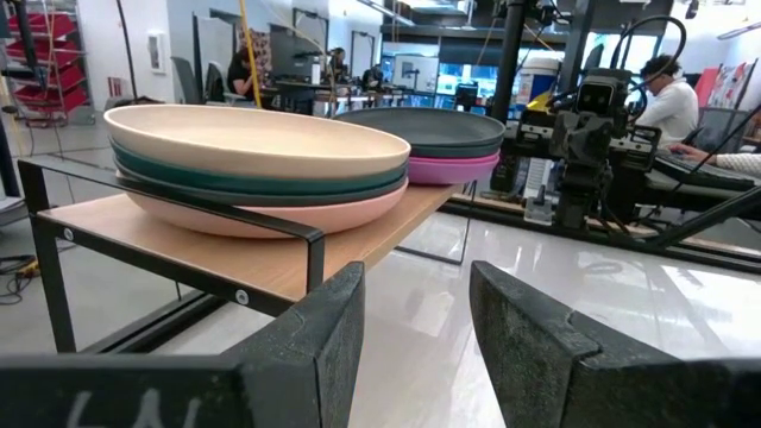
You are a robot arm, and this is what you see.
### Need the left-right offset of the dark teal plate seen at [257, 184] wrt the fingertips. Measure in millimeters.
Left: 73 mm

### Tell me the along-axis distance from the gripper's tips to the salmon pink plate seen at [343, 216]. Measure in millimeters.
Around 113 mm

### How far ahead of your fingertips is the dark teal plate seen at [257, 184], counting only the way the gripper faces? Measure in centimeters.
Around 8.7 cm

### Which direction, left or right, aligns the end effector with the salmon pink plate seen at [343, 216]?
Left

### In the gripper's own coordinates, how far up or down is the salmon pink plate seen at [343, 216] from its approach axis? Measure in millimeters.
Down: 20 mm

